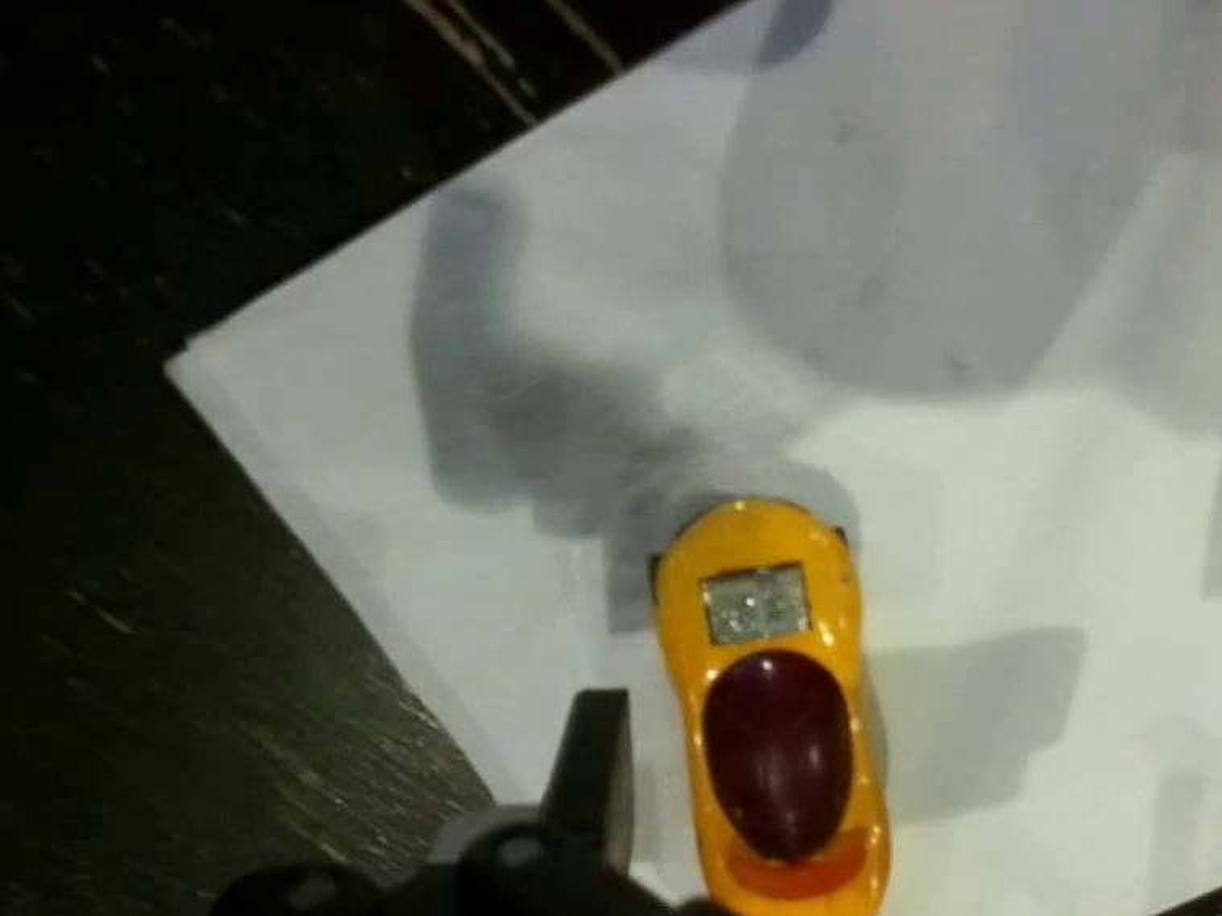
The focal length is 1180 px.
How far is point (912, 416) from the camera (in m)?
0.17
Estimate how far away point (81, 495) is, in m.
0.17
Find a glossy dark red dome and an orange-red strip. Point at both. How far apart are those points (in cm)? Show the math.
Glossy dark red dome: pixel (781, 759), depth ≈ 16.8 cm
Orange-red strip: pixel (800, 876), depth ≈ 17.9 cm
Difference in the image plane ≈ 2.0 cm
Depth difference = 17.9 - 16.8 = 1.1 cm
Total distance = √(difference in the image plane² + depth difference²) = √(2.0² + 1.1²) = 2.3 cm
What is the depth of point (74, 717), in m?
0.18
